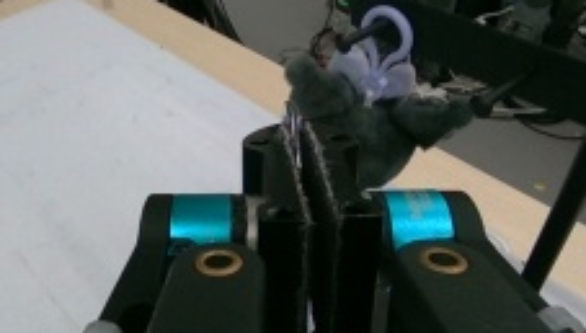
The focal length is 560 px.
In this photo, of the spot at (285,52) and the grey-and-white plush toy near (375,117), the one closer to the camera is the grey-and-white plush toy near (375,117).
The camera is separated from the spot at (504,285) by 7cm.
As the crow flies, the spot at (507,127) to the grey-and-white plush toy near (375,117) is 140cm.
